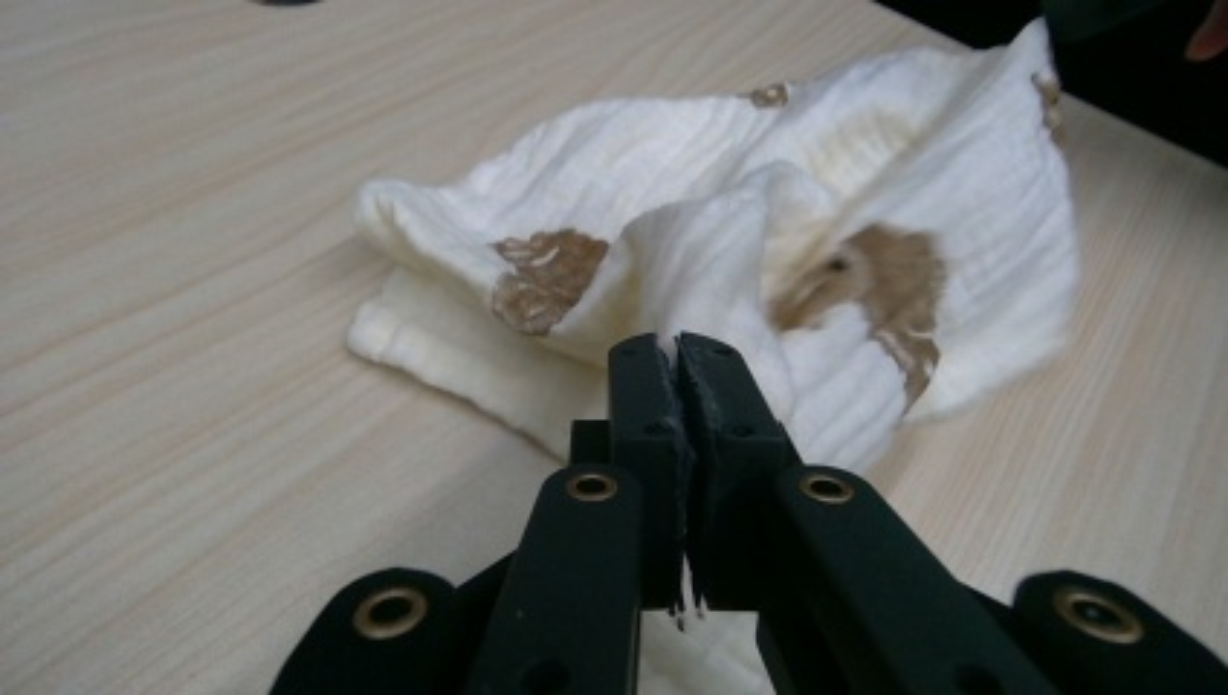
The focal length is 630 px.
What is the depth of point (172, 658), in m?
0.13
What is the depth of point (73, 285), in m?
0.18
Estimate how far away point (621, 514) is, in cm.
6.8
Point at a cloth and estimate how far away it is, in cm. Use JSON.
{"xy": [821, 221], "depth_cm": 17.9}
